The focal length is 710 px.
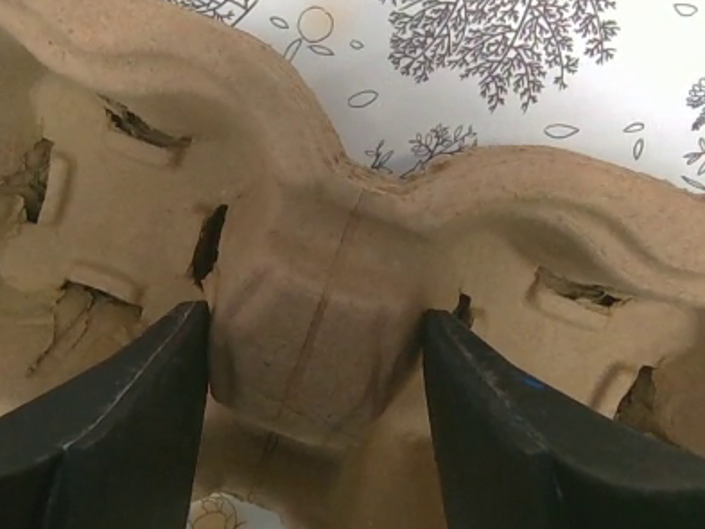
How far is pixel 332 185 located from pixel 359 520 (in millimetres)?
71

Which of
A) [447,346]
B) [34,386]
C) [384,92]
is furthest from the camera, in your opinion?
[384,92]

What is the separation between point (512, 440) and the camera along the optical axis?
0.081 m

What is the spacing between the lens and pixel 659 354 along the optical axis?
168mm

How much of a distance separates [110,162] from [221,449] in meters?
0.073

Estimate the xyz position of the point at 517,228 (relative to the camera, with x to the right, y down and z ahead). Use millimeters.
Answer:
(32, -7, 137)

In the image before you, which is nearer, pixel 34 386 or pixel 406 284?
pixel 406 284

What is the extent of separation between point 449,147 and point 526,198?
0.199ft

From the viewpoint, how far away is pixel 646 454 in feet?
0.246

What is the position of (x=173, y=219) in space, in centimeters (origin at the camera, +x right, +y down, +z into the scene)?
(-4.3, -1.1, 16.9)

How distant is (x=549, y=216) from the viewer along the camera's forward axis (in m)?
0.128

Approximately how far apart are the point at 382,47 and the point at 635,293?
0.087 m

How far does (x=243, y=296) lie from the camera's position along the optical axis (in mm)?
135

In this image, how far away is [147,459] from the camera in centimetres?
9.5

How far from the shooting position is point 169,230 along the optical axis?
0.556 ft

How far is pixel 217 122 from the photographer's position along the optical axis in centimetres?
14.0

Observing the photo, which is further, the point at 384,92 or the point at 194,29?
the point at 384,92

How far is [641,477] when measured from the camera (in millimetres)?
64

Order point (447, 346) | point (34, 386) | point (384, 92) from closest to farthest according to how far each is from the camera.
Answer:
point (447, 346) → point (34, 386) → point (384, 92)

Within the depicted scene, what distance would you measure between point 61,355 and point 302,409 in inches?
2.61

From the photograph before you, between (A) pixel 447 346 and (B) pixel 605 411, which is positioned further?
(B) pixel 605 411

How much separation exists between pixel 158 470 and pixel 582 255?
0.084 meters

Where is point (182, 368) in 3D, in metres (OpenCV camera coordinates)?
(-0.028, 0.017, 0.116)
